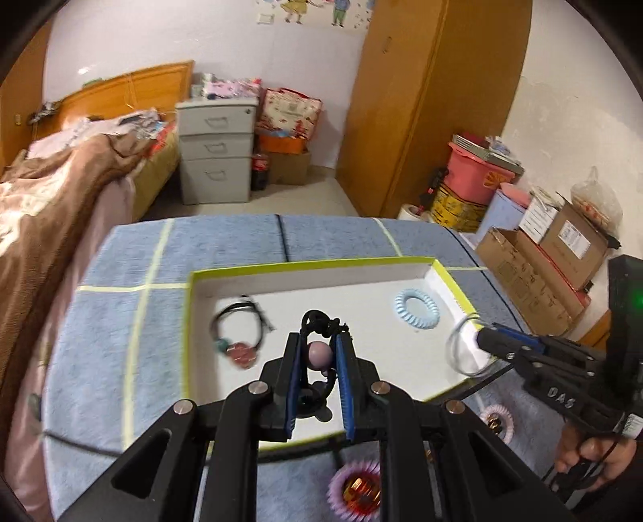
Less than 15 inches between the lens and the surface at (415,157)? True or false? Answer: false
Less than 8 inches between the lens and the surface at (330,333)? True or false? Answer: true
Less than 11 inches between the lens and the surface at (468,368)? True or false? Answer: true
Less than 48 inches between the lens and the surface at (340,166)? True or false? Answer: false
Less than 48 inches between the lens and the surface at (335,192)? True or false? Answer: false
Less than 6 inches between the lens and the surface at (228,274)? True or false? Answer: false
